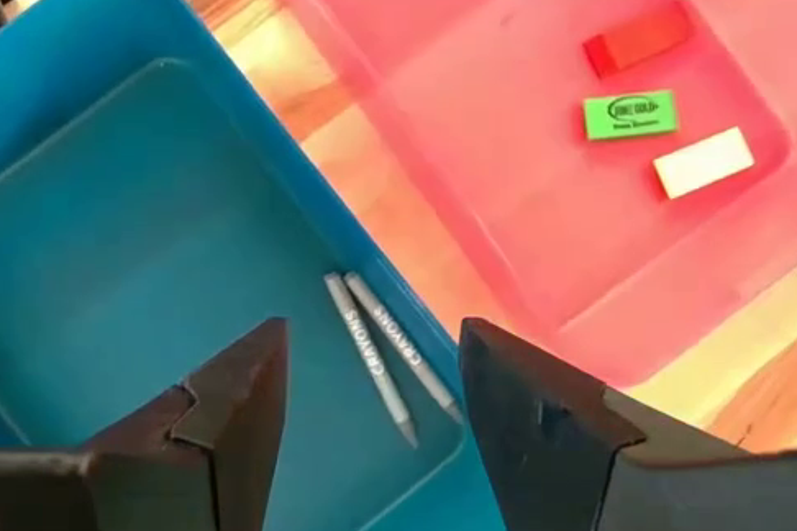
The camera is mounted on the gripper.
Q1. What's the minimum gripper opening that fits around the yellow eraser, in meters?
A1. 0.020 m

Q2. Any idea how far the yellow eraser at pixel x=704, y=163 is from the blue bin at pixel x=81, y=213?
A. 0.299 m
B. 0.904 m
C. 1.571 m
D. 0.520 m
A2. A. 0.299 m

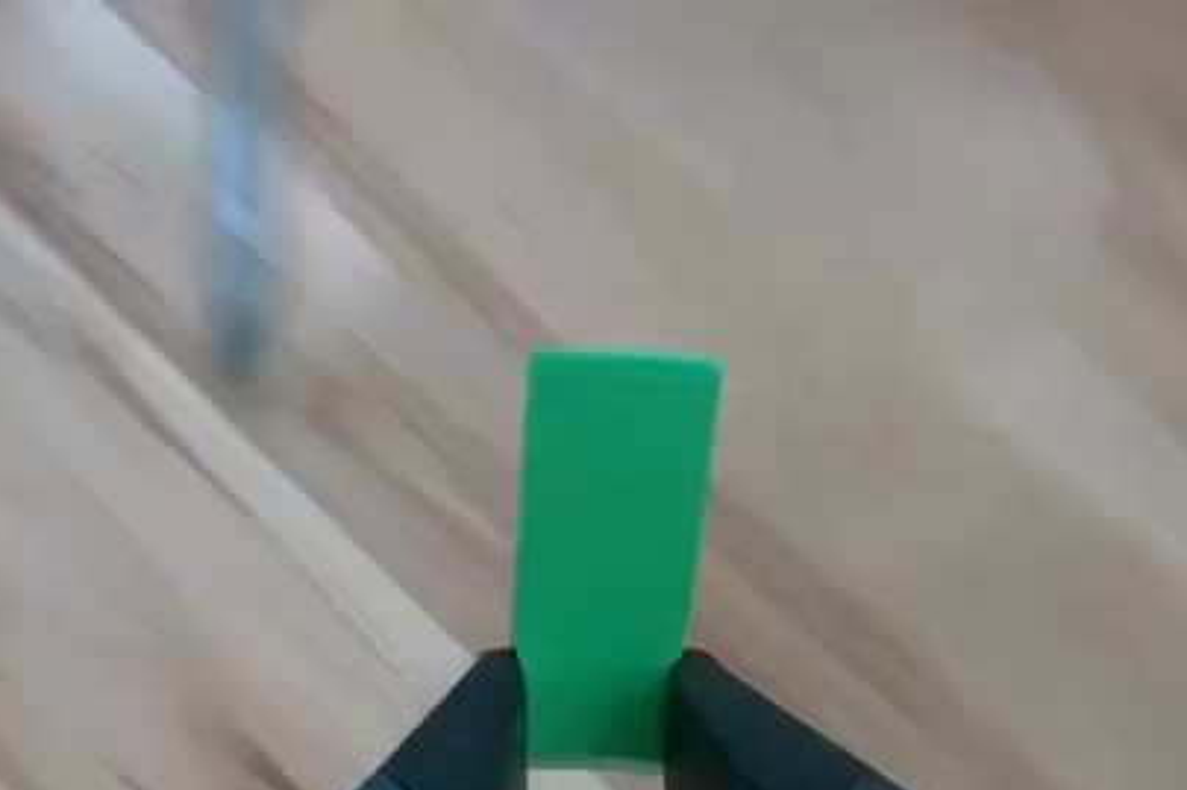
Q3. What's the minimum gripper opening that fits around the green eraser, in meters?
A3. 0.019 m

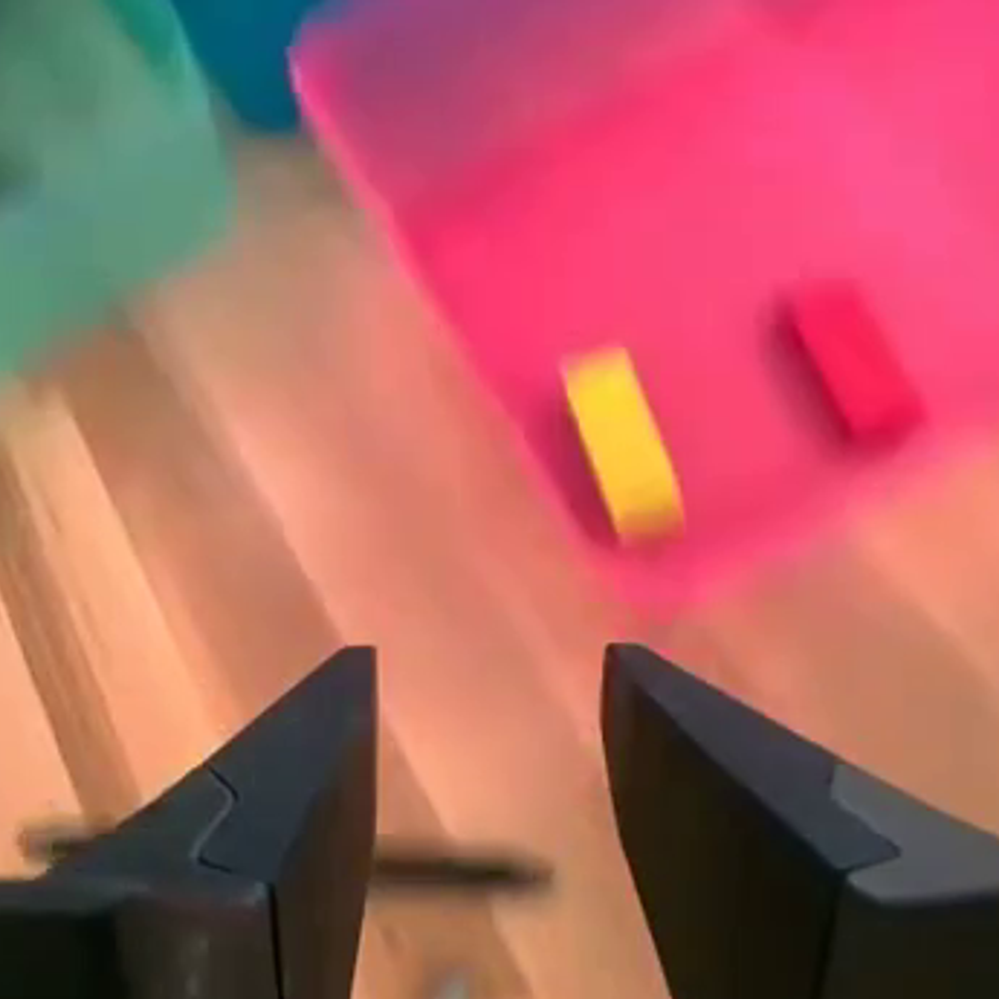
Q4. What's the minimum gripper opening that fits around the yellow eraser block at pixel x=629, y=458, in meters?
A4. 0.021 m

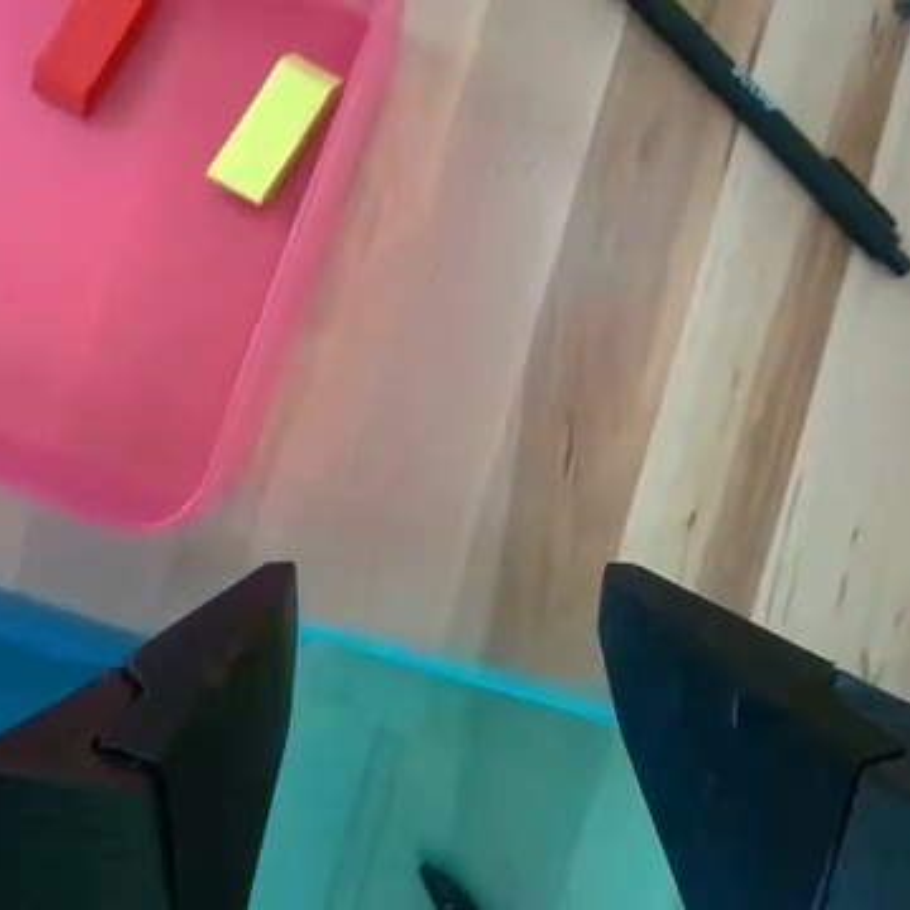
Q5. What's the minimum gripper opening that fits around the yellow-green eraser at pixel x=286, y=112, in meters?
A5. 0.020 m

